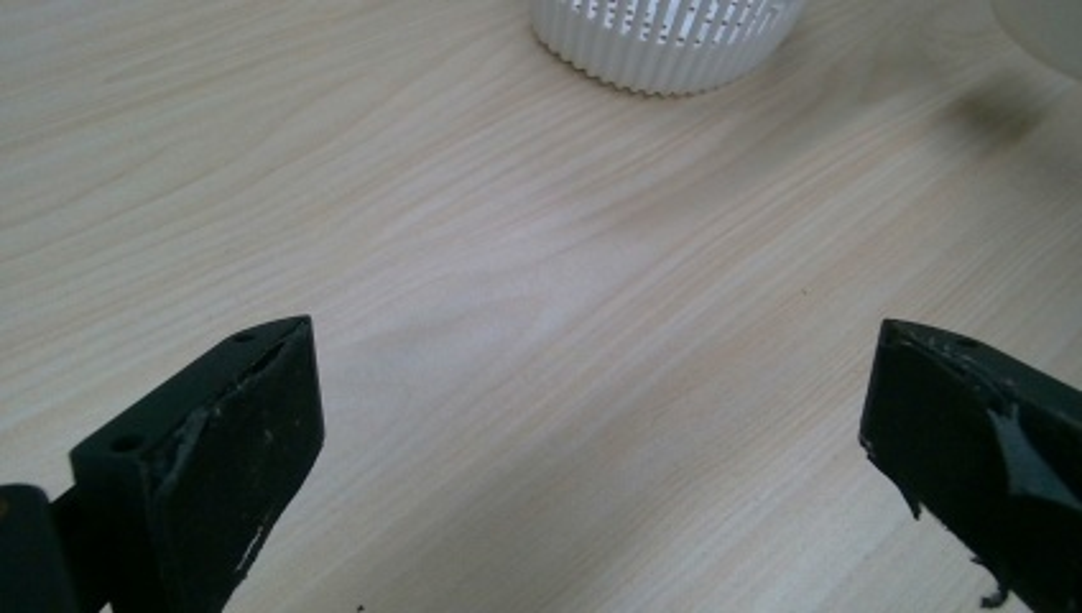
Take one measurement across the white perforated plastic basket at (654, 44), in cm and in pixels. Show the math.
Actual span ≈ 10.3 cm
Opposite edges: (549, 47), (774, 47)
Span in the image = 774 − 549 = 225 px
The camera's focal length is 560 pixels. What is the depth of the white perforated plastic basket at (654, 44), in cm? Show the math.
Depth = focal length × actual span ÷ span in the image = 560 × 10.3 ÷ 225 = 25.6 cm
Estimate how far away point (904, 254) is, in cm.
23.6
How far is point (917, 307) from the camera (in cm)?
22.4
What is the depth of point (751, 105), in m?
0.267
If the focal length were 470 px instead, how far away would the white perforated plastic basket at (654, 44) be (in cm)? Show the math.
Depth = focal length × actual span ÷ span in the image = 470 × 10.3 ÷ 225 = 21.5 cm
